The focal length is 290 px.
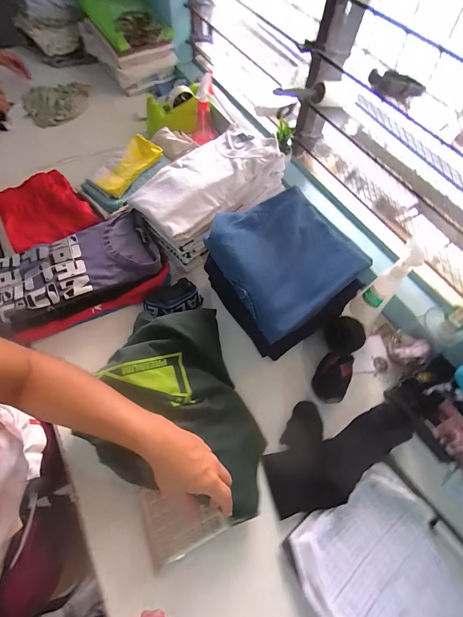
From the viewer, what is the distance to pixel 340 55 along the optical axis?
63.2cm

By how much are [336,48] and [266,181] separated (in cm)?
29.0

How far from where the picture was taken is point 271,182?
2.300 feet

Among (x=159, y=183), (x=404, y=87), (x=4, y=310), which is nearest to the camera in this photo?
(x=404, y=87)

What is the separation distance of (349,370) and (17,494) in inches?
20.35

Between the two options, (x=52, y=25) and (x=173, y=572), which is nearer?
(x=173, y=572)

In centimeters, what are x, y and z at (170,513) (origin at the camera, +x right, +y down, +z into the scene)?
(-9.6, 32.5, 46.5)

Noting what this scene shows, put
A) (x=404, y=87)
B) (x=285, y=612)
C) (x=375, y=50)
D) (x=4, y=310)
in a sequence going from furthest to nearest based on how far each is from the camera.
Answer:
1. (x=375, y=50)
2. (x=4, y=310)
3. (x=404, y=87)
4. (x=285, y=612)

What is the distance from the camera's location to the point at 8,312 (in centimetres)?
55.0

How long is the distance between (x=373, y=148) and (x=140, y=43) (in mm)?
785

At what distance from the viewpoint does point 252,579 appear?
1.416 feet

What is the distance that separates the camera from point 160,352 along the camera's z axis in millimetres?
542

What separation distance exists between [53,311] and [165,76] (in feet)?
3.033

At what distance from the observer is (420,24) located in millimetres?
655

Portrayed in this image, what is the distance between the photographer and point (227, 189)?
0.643 m

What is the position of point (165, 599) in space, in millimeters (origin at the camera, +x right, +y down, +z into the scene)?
(-94, 418, 421)

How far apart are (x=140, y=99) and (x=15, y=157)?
0.446 meters

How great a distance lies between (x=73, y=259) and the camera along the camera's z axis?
59.8cm

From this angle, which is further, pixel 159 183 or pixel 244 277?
pixel 159 183

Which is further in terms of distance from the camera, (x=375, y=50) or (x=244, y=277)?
(x=375, y=50)

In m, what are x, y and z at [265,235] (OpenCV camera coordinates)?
(0.064, -0.139, 0.554)

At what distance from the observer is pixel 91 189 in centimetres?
73.3

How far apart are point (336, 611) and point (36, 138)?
1.288m
